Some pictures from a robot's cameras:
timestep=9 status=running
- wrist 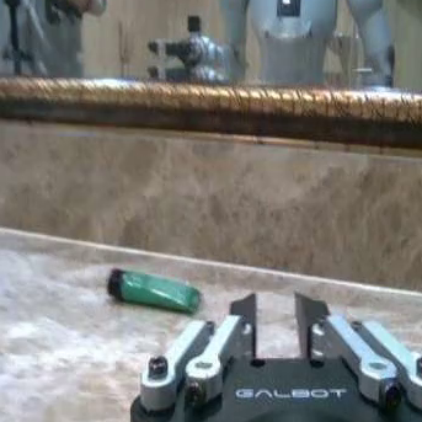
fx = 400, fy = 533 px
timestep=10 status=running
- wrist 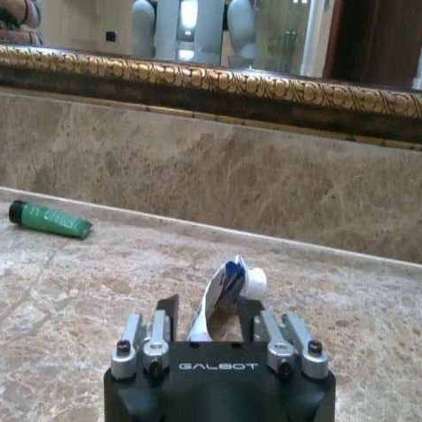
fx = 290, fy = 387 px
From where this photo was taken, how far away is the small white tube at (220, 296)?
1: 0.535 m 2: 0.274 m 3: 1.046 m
2

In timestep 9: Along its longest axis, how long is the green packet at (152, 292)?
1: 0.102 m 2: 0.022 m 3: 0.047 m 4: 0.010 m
1

